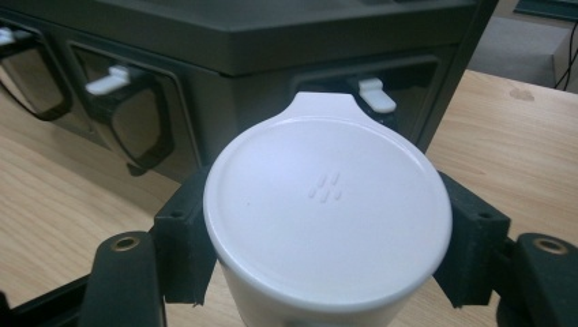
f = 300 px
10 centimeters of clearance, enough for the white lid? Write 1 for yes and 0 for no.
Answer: 1
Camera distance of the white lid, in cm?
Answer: 6.7 centimeters
